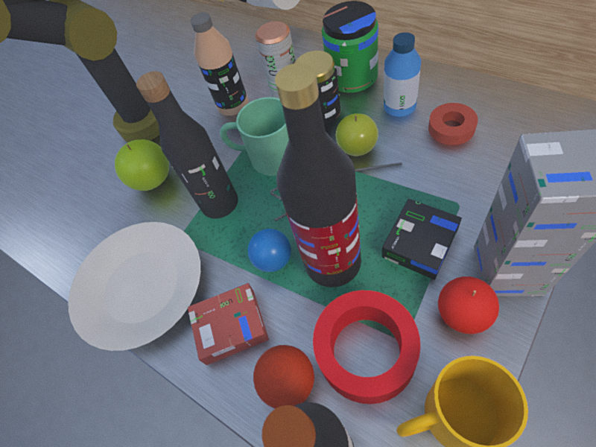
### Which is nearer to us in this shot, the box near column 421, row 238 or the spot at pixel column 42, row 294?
box near column 421, row 238

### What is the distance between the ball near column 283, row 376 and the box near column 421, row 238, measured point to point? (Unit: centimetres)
23.6

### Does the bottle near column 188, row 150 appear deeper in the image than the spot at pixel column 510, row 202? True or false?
true

